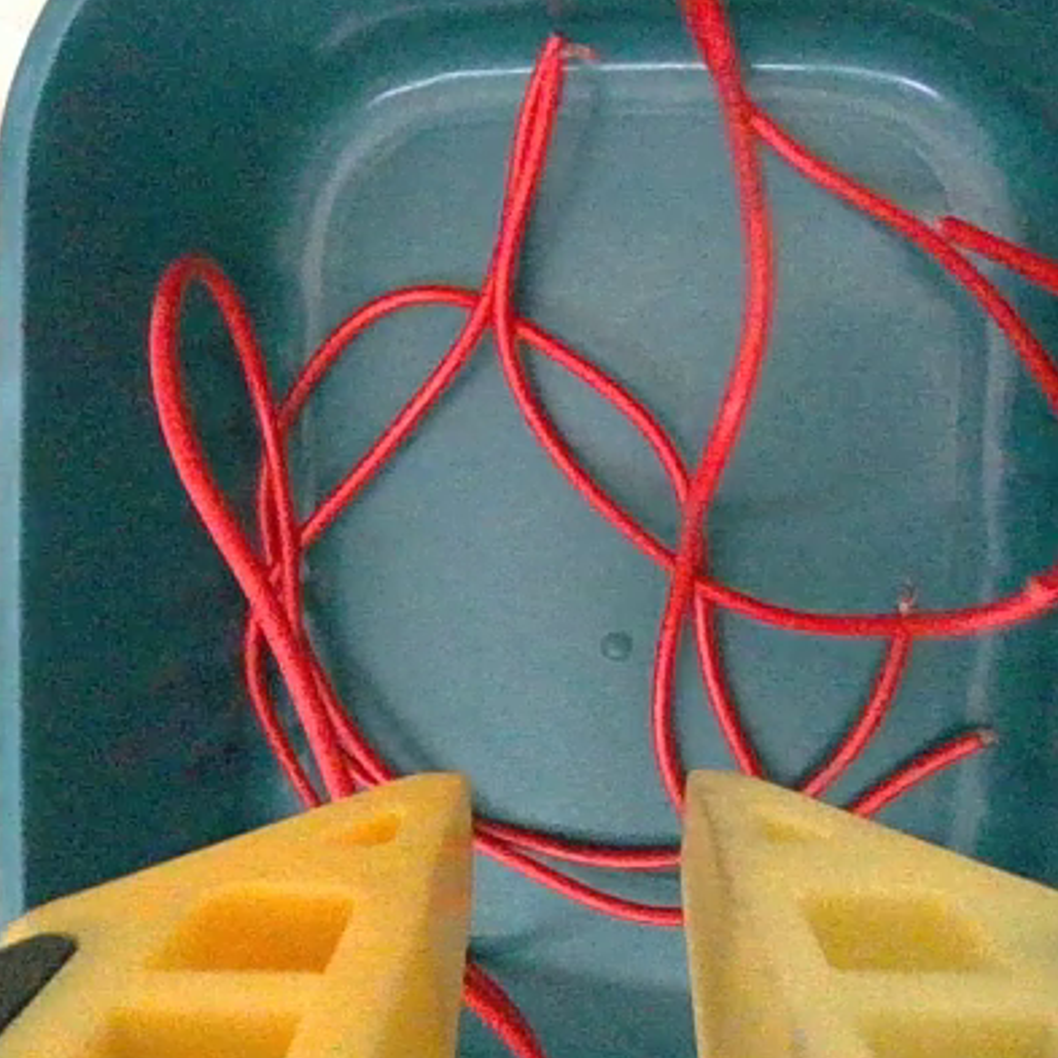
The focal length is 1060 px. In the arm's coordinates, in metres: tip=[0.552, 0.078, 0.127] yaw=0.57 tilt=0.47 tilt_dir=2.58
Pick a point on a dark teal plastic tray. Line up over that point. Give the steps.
Dark teal plastic tray: pixel (273, 76)
Spot straight below the gripper: (689, 609)
Offset right in the picture ≈ -0.068 m
Offset up in the picture ≈ 0.091 m
Picture right, in the arm's axes = (cos(yaw), sin(yaw)) = (cos(0.57), sin(0.57)) = (0.842, 0.540)
Picture up, in the arm's axes = (-sin(yaw), cos(yaw)) = (-0.540, 0.842)
Move = offset right * picture right + offset up * picture up = -0.068 * (0.842, 0.540) + 0.091 * (-0.540, 0.842) = (-0.106, 0.040) m
New position = tip + move = (0.552, 0.078) + (-0.106, 0.040) = (0.446, 0.118) m
Length of the move = sqrt((-0.106)^2 + 0.040^2) = 0.113 m
Lined up before moving (within 0.02 m)? 0.113 >= 0.02, so no
